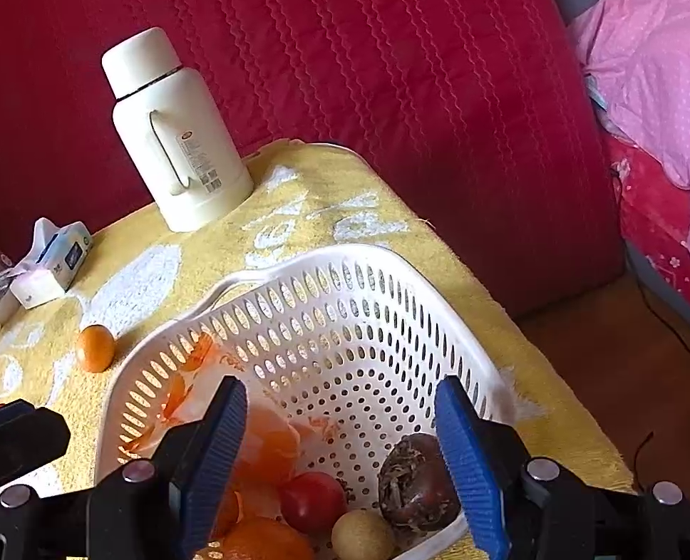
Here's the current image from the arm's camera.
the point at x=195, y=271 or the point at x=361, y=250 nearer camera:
The point at x=361, y=250
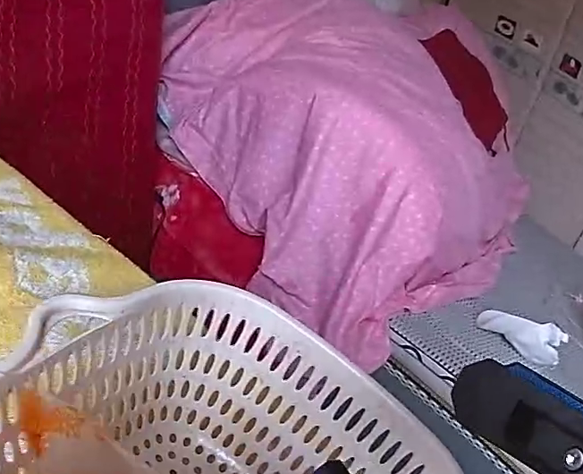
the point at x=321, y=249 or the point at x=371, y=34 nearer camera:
The point at x=321, y=249
